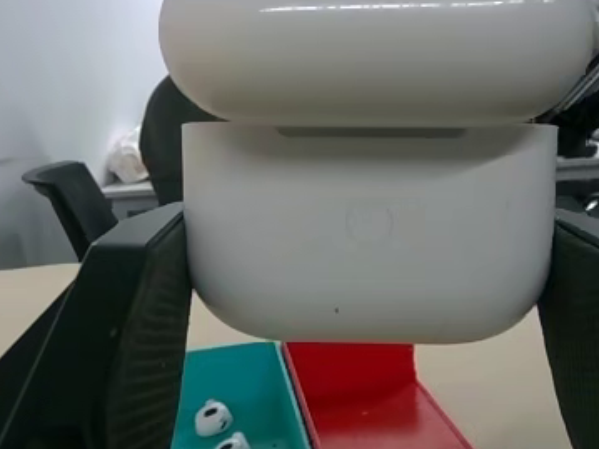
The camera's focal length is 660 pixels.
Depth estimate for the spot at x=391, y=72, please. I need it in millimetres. 73
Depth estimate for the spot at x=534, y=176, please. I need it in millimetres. 84
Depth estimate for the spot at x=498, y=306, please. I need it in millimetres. 85
